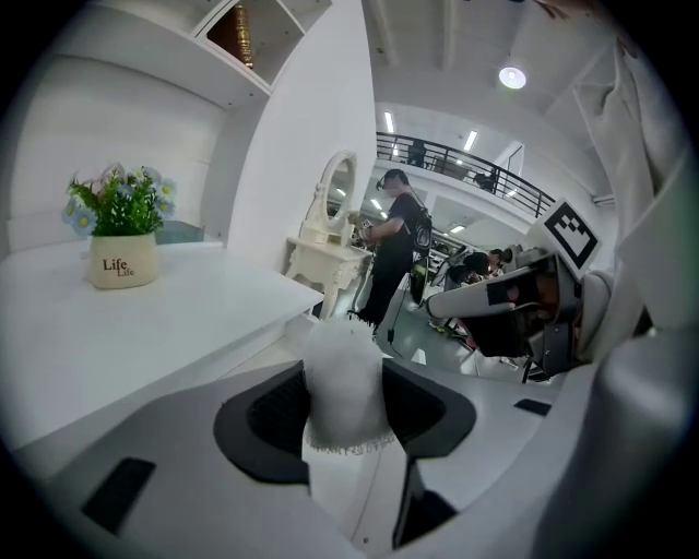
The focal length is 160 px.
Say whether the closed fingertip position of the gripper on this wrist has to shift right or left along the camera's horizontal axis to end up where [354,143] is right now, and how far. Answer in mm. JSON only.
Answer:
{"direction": "right", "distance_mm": 70}

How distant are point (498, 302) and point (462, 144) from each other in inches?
208.57

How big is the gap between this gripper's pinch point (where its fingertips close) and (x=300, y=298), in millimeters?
233

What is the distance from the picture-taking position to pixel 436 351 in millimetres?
1755

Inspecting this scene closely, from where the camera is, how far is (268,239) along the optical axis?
0.891 m

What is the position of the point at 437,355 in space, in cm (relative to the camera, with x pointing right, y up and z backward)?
(106.0, -85.9, -167.8)

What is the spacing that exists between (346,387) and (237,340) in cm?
15.6

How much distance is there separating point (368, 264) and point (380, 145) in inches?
152.55

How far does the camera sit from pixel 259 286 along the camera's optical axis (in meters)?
0.308

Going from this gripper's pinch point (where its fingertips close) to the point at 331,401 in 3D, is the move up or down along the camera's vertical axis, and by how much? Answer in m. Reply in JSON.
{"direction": "down", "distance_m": 0.022}

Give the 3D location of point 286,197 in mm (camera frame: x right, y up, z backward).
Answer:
(-353, 503, -883)

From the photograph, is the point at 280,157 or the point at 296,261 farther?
the point at 296,261

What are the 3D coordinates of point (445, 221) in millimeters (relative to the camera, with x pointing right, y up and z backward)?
(2673, 1643, -3918)

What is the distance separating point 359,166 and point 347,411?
2.034 metres

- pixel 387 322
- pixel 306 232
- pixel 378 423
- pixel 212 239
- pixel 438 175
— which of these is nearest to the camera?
pixel 378 423

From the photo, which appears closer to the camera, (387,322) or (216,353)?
(216,353)

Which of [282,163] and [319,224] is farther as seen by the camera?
[319,224]

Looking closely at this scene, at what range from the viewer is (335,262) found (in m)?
0.982

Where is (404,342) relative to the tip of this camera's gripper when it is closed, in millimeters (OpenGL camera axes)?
(664, -646, -1661)

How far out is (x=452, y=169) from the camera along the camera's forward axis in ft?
9.922

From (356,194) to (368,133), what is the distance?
2.356 feet

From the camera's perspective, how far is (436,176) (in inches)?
118.96

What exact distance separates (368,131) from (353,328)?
2136mm

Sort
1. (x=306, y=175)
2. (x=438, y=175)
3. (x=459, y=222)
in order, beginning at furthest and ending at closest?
(x=459, y=222)
(x=438, y=175)
(x=306, y=175)

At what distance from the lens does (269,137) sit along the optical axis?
0.581 m

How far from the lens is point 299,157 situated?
81.8 cm

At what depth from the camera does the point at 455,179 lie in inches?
113.59
